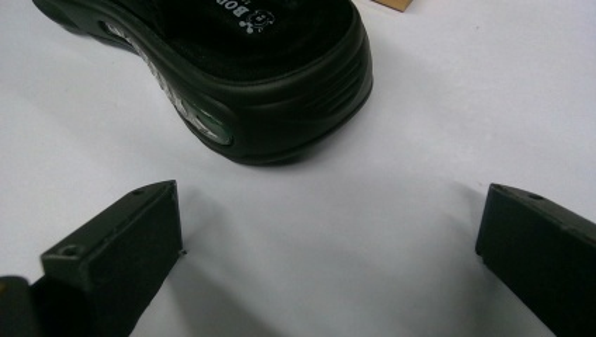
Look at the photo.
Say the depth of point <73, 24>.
Close to 13.4 centimeters.
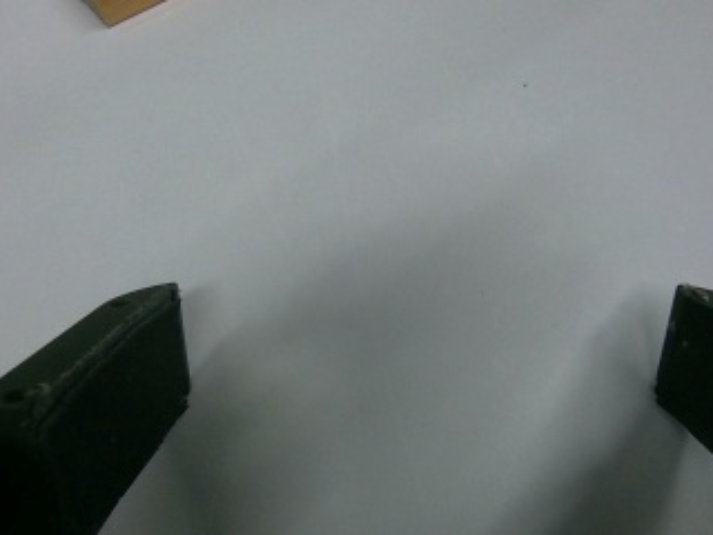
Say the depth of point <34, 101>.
Close to 14.2 centimeters.
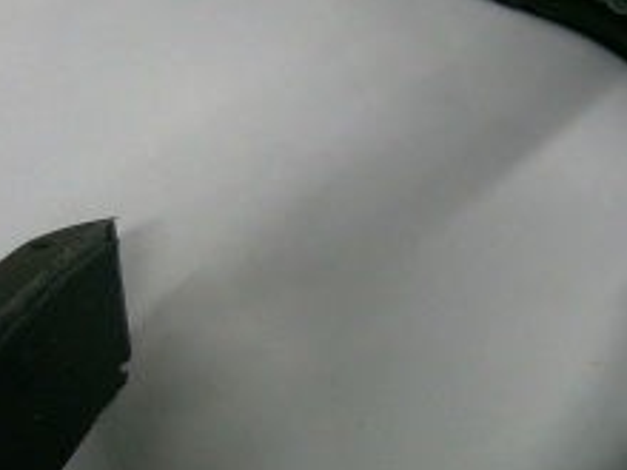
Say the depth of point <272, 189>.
Close to 11.7 centimeters.
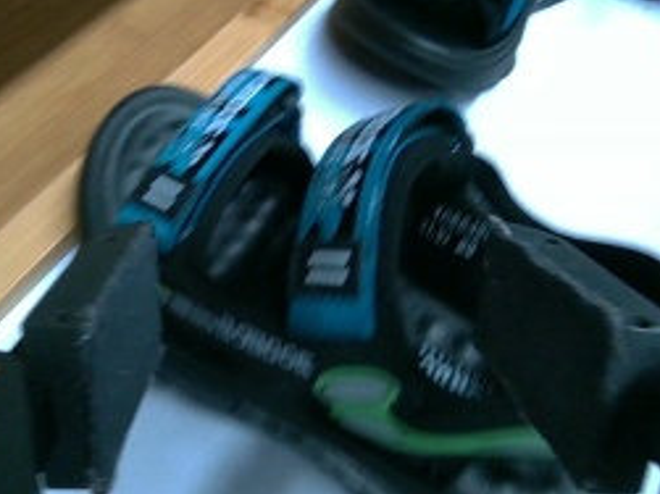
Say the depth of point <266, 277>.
Close to 16.0 centimeters.
